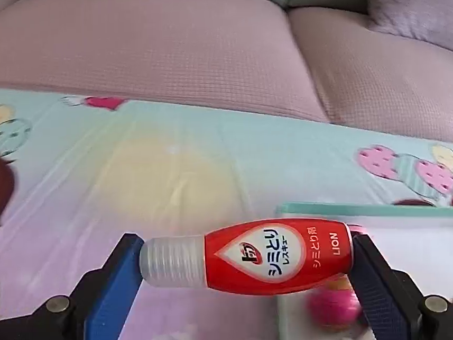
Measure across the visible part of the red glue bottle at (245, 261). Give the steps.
Real span ≈ 2.4 cm
Edge pixels: (243, 223), (248, 294)
Apparent span = √((248 - 243)² + (294 - 223)²) = 71 px
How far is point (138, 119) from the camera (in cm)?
34.5
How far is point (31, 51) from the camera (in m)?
0.429
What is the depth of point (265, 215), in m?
0.280
